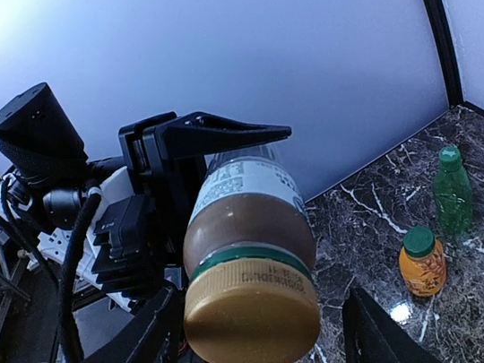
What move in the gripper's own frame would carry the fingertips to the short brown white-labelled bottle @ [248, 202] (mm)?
left by 5 / up by 26 / forward by 24

